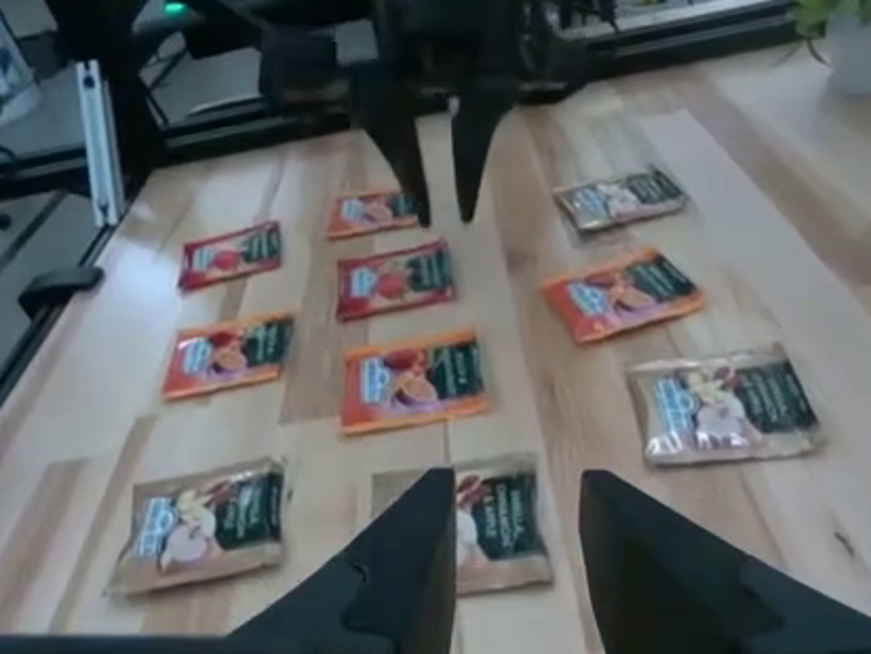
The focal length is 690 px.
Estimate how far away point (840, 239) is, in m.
0.40
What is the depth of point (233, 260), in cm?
50.1
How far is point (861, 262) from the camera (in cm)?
37.8
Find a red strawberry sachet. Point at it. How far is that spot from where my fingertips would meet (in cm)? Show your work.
Where the fingertips would meet: at (520, 491), depth: about 10.9 cm
Red strawberry sachet: at (397, 279), depth: about 44.3 cm
Forward = object depth - fingertip depth = 44.3 - 10.9 = 33.4 cm
Right of the fingertips: about -4.7 cm
Down from the fingertips: about -8.0 cm
Straight-line distance = sqrt(forward^2 + right^2 + down^2) = sqrt(33.4^2 + (-4.7)^2 + (-8.0)^2) = 34.7 cm
